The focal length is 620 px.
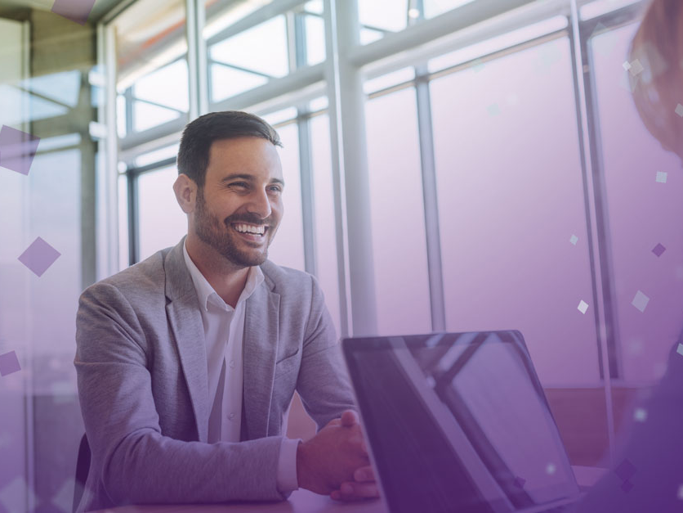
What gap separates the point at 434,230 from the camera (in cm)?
376

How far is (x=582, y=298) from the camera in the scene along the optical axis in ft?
9.60

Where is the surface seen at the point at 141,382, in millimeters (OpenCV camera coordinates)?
(-396, 249, 1228)

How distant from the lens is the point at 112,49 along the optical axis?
165 inches

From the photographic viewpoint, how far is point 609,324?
267cm

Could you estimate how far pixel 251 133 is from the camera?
1705 millimetres

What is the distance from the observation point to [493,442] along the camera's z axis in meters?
0.75

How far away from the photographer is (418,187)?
3.82 m

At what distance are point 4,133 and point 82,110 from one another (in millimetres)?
556

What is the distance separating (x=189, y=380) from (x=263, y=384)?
190 mm

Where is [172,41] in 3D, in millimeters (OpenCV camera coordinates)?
(-1140, -1452, 4189)

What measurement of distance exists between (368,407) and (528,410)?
0.26 meters

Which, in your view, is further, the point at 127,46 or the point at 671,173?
the point at 127,46

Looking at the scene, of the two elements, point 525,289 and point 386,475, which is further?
point 525,289

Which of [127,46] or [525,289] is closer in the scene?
[525,289]

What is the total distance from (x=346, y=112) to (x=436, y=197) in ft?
2.78

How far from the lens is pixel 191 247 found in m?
1.67

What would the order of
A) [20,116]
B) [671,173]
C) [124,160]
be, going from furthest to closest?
[124,160] > [20,116] > [671,173]

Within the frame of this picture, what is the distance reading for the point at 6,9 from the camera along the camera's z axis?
3.75 m

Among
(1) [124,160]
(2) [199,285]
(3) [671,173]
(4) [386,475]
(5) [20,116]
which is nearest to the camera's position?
(4) [386,475]

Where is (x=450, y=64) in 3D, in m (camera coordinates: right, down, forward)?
(0.64, -1.12, 3.59)

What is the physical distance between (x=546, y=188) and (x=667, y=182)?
0.56 metres

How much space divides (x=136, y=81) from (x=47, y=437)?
2417 mm
